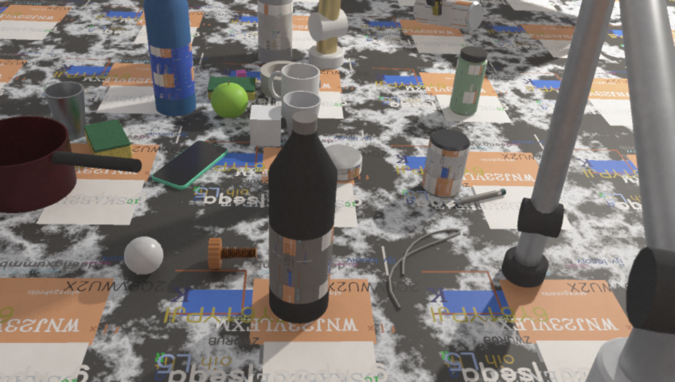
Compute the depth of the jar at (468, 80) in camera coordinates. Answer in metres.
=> Approx. 1.378 meters.
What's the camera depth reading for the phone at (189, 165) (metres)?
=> Approx. 1.186 meters.
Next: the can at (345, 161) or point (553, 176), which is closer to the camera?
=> Point (553, 176).
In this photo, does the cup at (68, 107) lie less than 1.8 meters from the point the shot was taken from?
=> Yes.
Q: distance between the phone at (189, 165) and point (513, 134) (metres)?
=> Approx. 0.702 meters.
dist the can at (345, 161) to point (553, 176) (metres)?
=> Approx. 0.418 meters.
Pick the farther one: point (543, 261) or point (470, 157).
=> Point (470, 157).
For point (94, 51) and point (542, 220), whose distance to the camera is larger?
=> Point (94, 51).
